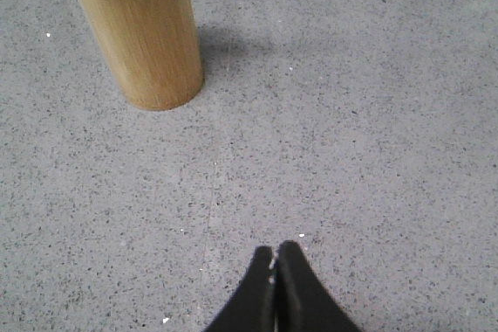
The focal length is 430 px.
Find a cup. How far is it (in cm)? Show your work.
Position in the image: (136, 5)
Endpoints: (96, 38), (194, 20)
Apparent size = sqrt((194 - 96)^2 + (38 - 20)^2) = 100 px
Real size: about 7.6 cm
Depth = focal length * real size / apparent size = 430 * 7.6 / 100 = 32.7 cm
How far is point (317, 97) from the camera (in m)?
0.410
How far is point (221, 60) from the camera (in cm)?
43.5
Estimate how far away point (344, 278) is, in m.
0.309
